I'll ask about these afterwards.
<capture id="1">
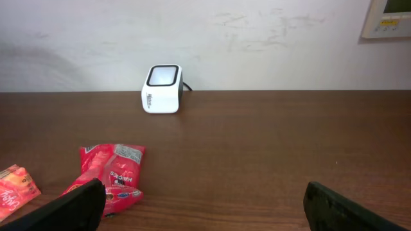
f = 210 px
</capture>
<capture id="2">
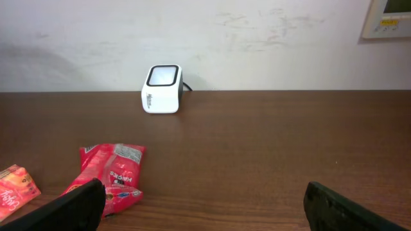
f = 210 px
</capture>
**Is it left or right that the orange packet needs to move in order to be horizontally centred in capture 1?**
Right

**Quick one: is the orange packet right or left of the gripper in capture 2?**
Left

